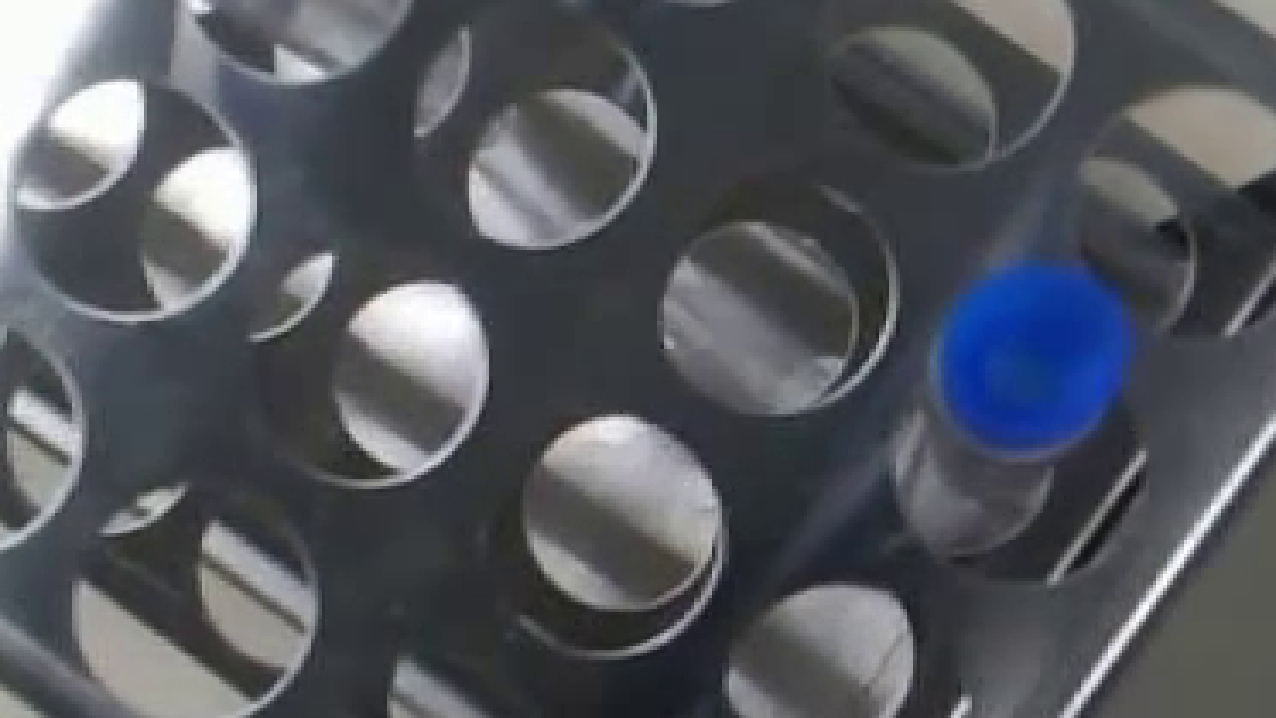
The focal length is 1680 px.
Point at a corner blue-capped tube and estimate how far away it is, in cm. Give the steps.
Location: (1034, 357)
Endpoints: (934, 353), (1070, 452)
Size in the image = sqrt((1070 - 934)**2 + (452 - 353)**2) = 168 px
Physical size ~ 1.1 cm
Distance from the camera = focal length * physical size / size in the image = 1680 * 1.1 / 168 = 11.0 cm
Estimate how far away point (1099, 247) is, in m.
0.148
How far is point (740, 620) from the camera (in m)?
0.148
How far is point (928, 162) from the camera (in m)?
0.147
